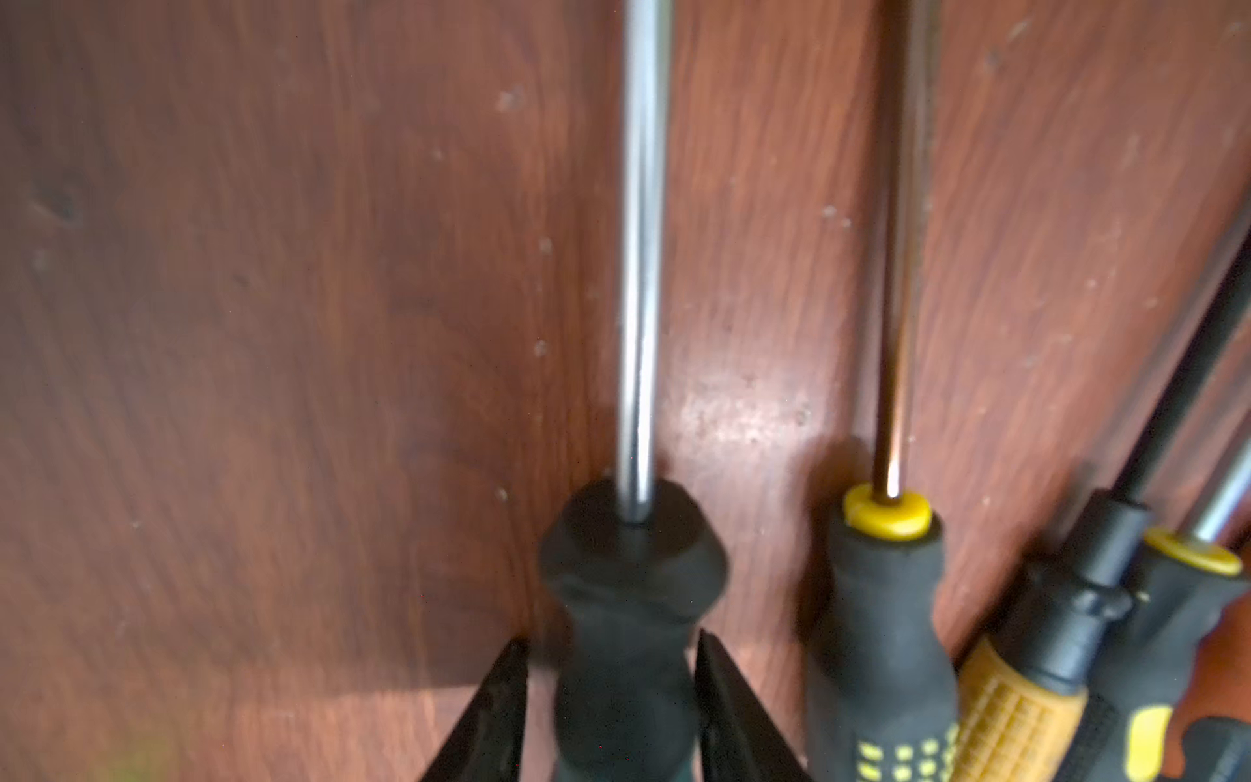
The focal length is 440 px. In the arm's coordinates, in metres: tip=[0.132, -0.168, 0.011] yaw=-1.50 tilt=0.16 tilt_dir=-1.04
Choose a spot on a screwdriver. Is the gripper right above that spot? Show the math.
Screwdriver: at (879, 688)
Going straight down, the gripper lands at: (619, 643)
Gap right in the image ≈ 0.047 m
Gap up in the image ≈ 0.004 m
Image right, in the arm's axes = (cos(yaw), sin(yaw)) = (cos(-1.50), sin(-1.50)) = (0.071, -0.997)
Image up, in the arm's axes = (-sin(yaw), cos(yaw)) = (0.997, 0.071)
Move = gap right · image right + gap up · image up = 0.047 · (0.071, -0.997) + 0.004 · (0.997, 0.071) = (0.007, -0.047) m
Target = tip + move = (0.132, -0.168) + (0.007, -0.047) = (0.139, -0.215) m
Distance to move = √(0.007² + (-0.047)²) = 0.048 m
Lined up (within 0.02 m)? 0.048 ≥ 0.02, so no
